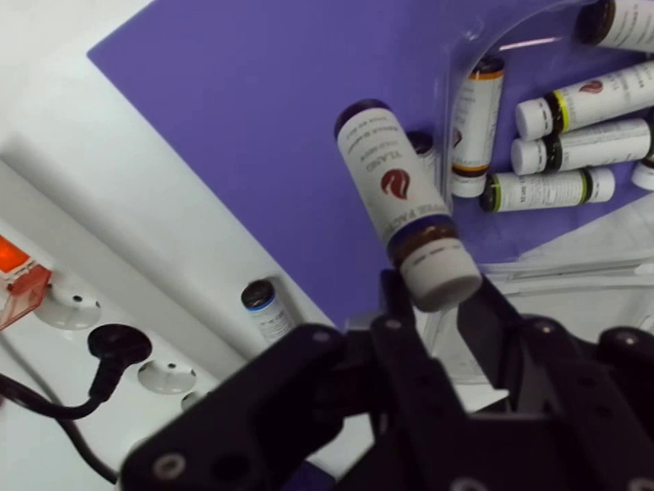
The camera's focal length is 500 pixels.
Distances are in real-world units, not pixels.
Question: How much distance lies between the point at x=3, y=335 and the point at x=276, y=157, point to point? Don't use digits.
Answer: twenty-five centimetres

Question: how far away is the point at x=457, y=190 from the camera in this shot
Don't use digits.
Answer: thirty centimetres

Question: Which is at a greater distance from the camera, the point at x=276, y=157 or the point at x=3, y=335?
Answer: the point at x=3, y=335

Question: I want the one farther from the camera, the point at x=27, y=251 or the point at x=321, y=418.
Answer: the point at x=27, y=251

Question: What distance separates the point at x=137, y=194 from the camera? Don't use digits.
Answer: thirty-one centimetres

